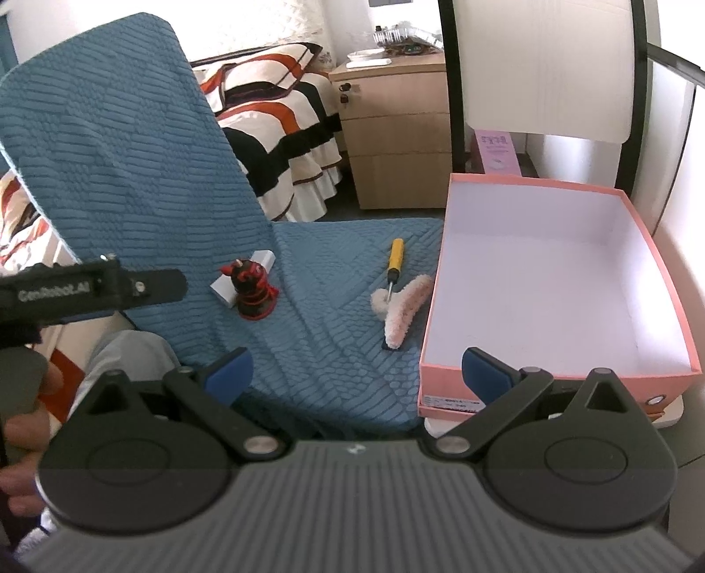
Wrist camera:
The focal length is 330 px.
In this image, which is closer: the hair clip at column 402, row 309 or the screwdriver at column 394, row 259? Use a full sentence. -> Measured from the camera, the closer of the hair clip at column 402, row 309 and the screwdriver at column 394, row 259 is the hair clip.
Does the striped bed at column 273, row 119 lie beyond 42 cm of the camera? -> Yes.
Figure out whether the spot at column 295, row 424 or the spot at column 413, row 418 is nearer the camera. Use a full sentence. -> Comparing the spot at column 413, row 418 and the spot at column 295, row 424, the smaller distance from the camera belongs to the spot at column 413, row 418.
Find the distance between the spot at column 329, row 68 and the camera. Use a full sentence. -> The distance from the camera to the spot at column 329, row 68 is 115.7 cm.
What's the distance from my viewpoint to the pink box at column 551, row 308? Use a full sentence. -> From where the picture was taken, the pink box at column 551, row 308 is about 40.9 cm away.
